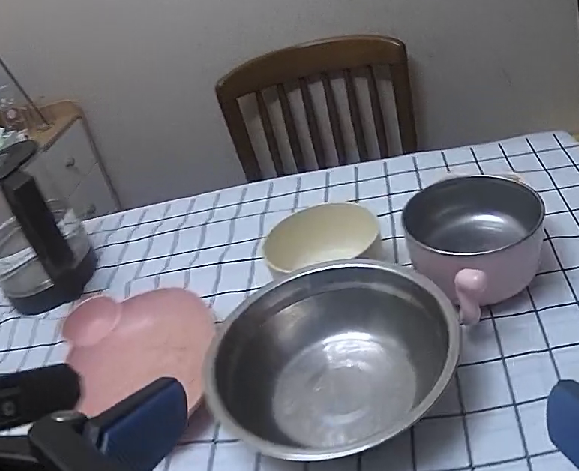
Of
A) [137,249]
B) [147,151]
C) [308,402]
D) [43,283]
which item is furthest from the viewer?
[147,151]

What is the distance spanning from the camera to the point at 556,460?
318 millimetres

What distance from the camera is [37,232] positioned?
1.847ft

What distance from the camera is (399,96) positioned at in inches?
49.94

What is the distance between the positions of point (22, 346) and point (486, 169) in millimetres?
596

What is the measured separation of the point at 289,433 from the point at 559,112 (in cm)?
124.6

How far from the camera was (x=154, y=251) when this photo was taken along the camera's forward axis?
693 mm

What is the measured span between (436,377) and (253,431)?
0.440 ft

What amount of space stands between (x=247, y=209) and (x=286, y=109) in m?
0.690

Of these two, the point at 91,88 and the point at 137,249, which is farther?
the point at 91,88

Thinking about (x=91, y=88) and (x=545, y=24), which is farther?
(x=91, y=88)

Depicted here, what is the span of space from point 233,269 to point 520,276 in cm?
30.9

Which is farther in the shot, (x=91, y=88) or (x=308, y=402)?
(x=91, y=88)

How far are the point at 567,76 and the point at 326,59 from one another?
61.9 centimetres

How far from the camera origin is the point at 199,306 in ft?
1.734

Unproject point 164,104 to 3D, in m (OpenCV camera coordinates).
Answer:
(-0.325, -0.332, 1.383)

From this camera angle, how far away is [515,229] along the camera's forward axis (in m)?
0.478

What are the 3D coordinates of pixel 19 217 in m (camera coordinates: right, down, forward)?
(-0.301, -0.022, 0.568)

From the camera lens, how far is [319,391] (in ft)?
1.421

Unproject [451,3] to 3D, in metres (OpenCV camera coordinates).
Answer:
(0.367, -0.552, 1.197)

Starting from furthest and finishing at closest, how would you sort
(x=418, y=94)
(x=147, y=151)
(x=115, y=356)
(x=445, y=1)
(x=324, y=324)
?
(x=147, y=151)
(x=418, y=94)
(x=445, y=1)
(x=115, y=356)
(x=324, y=324)

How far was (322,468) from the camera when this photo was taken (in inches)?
14.62

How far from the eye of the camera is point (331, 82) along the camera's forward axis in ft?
4.349
